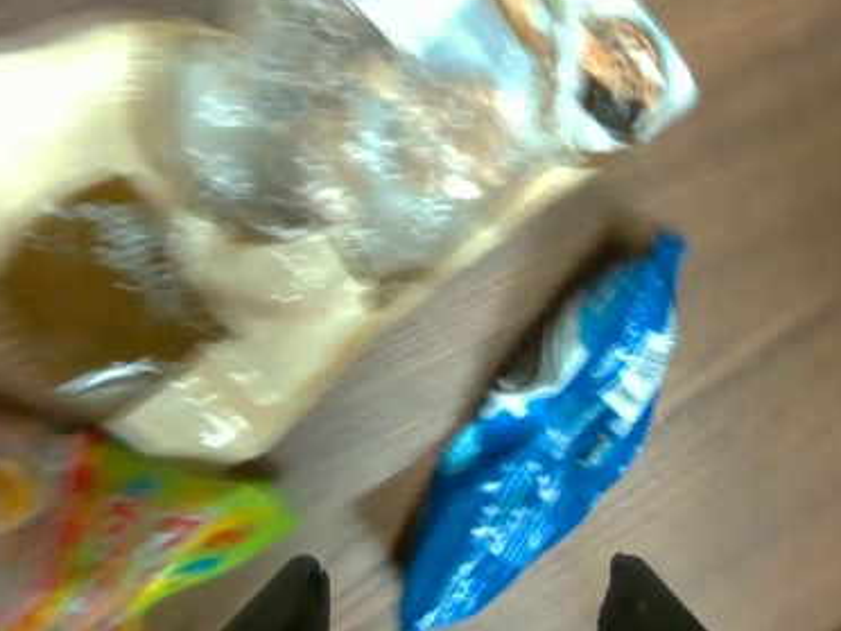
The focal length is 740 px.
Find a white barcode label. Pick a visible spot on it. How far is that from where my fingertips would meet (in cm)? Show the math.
Where the fingertips would meet: pixel (447, 597), depth ≈ 9.5 cm
White barcode label: pixel (640, 378), depth ≈ 26.4 cm
Ahead = object depth - fingertip depth = 26.4 - 9.5 = 16.9 cm
Right of the fingertips ≈ 6.8 cm
Down from the fingertips ≈ -1.9 cm
Straight-line distance = √(ahead² + right² + down²) = √(16.9² + 6.8² + (-1.9)²) = 18.3 cm
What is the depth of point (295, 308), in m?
0.244
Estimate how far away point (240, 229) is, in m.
0.227
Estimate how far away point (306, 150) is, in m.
0.217
